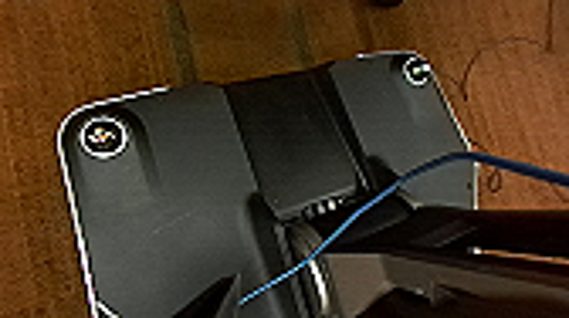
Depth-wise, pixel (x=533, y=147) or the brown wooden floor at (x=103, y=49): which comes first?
The brown wooden floor at (x=103, y=49)
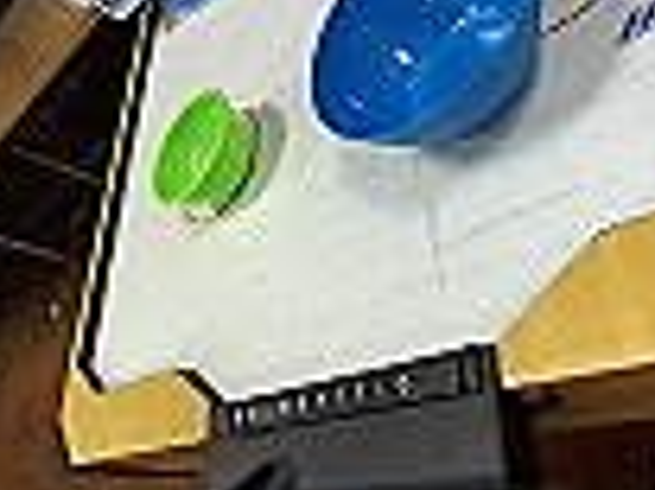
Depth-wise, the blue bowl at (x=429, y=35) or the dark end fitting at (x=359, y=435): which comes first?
The dark end fitting
